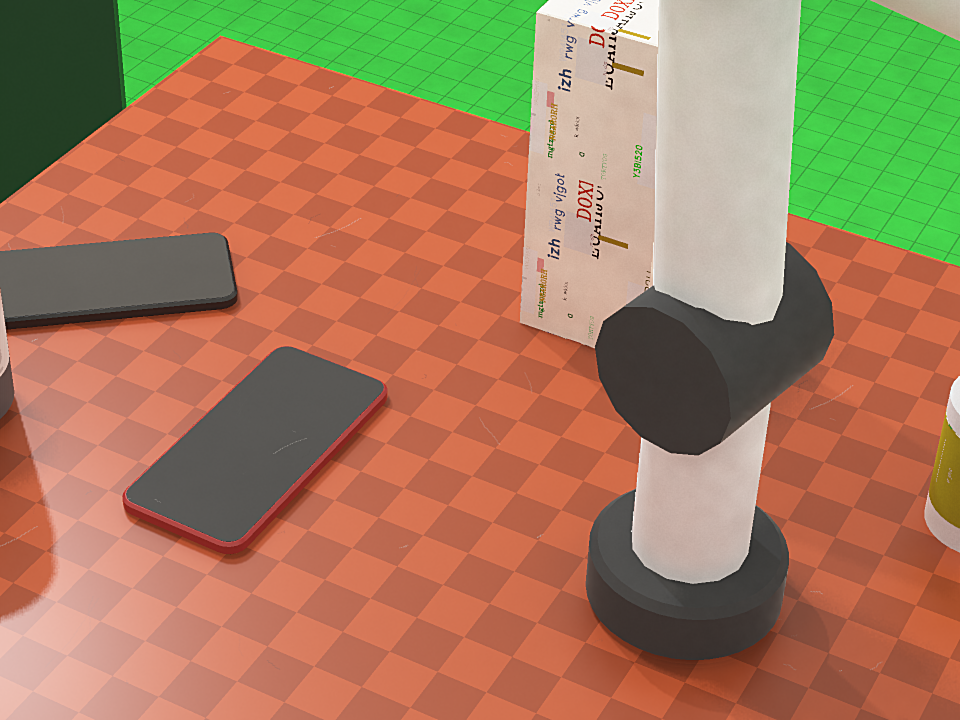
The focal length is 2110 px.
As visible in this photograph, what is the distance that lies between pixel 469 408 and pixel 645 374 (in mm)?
240

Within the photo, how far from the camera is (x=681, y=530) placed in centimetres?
98.5

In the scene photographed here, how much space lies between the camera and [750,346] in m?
0.911

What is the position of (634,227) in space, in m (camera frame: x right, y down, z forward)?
(0.083, -0.071, 1.138)

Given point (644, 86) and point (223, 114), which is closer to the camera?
point (644, 86)

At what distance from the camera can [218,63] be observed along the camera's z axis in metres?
1.435

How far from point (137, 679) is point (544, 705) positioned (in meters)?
0.191

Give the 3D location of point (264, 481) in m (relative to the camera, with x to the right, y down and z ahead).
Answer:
(-0.111, 0.063, 1.091)

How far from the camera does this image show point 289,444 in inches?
43.89

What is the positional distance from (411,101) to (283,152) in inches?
4.09

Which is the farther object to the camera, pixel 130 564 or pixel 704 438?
pixel 130 564

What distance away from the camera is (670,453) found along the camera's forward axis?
3.157ft

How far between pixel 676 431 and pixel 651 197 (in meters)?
0.222

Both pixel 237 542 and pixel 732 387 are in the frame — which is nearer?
pixel 732 387

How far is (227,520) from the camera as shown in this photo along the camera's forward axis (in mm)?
1067

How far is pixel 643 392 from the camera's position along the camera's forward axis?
0.936 m

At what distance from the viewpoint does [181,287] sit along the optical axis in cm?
122.0
